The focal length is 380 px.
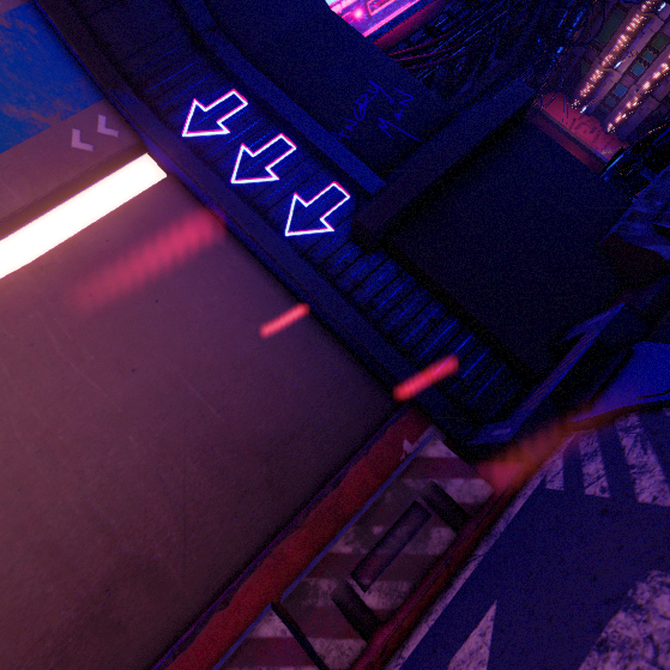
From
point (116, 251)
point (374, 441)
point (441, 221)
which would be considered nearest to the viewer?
point (374, 441)

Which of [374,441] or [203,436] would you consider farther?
[203,436]

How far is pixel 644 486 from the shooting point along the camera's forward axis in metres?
2.71

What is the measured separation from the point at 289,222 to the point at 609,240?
200 inches

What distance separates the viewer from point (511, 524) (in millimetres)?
3717

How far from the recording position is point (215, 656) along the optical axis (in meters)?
4.68

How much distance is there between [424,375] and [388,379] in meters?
0.57

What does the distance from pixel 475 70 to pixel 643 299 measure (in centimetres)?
2507

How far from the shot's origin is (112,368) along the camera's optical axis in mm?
6438

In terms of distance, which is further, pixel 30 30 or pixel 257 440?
pixel 30 30

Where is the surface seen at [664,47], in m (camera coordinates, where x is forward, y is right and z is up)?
(35.70, 30.78, 26.81)

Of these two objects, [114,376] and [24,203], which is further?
[24,203]

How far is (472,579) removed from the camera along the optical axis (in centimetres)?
349

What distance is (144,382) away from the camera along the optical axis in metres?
6.41

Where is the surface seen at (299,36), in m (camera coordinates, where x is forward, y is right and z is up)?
(8.34, -0.75, 6.32)

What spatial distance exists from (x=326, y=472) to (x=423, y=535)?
7.66 feet

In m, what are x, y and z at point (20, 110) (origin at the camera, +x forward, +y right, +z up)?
(6.95, -5.47, 3.90)

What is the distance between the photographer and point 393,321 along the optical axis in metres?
6.42

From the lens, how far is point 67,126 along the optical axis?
7.23 meters

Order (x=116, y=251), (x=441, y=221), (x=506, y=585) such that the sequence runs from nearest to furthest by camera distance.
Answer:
(x=506, y=585) < (x=441, y=221) < (x=116, y=251)

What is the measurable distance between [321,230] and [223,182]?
74.9 inches

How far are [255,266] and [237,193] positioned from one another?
1.33 meters

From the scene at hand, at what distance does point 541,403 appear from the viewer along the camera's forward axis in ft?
14.4
